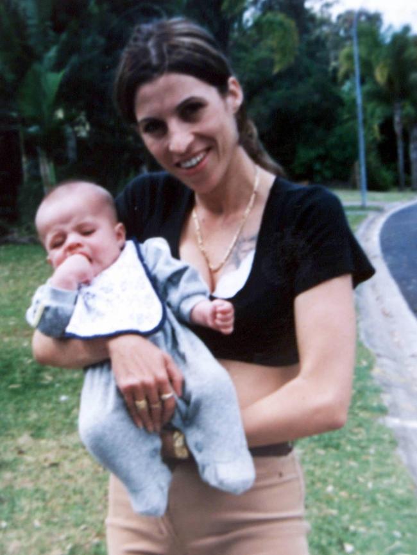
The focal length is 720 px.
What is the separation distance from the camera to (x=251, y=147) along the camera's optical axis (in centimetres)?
189

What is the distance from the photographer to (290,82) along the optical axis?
3072cm

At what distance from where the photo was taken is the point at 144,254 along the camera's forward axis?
177 centimetres

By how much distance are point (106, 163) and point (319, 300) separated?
1646cm

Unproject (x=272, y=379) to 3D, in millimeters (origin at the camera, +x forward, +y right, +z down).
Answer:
(1648, 149, 234)

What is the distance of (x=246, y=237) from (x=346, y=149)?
34.1 meters

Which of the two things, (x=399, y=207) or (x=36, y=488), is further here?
(x=399, y=207)

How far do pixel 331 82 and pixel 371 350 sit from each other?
3034cm

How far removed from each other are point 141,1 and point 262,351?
15671 mm

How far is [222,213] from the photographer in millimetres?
1845

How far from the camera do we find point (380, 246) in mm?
13148

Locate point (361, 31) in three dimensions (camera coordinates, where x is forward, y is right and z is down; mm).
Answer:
(37000, 7911, -12754)

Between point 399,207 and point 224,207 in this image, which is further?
point 399,207

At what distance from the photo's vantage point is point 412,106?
3747 centimetres

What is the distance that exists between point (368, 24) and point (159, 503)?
38.9 meters

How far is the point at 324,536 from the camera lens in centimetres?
336

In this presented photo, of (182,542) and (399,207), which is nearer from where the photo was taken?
(182,542)

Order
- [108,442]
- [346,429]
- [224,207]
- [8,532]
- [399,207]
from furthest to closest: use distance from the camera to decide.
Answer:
[399,207] > [346,429] > [8,532] > [224,207] > [108,442]

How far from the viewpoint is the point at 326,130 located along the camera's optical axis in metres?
34.1

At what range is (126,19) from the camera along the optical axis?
16.0 m

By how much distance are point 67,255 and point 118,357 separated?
35 cm

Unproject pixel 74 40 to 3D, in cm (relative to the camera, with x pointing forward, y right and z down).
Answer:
(1473, -275, -489)

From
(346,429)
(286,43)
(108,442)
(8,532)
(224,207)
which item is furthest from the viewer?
(286,43)
